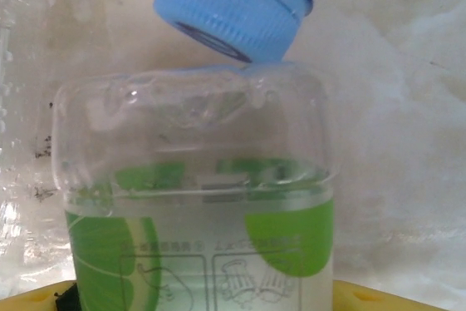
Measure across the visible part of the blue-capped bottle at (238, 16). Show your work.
Real span ≈ 3.0 cm
Endpoints: (160, 16), (305, 16)
Span in the image = 305 - 160 = 145 px
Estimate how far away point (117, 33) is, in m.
0.10
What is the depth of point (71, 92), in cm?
10.6
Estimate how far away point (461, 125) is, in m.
0.11
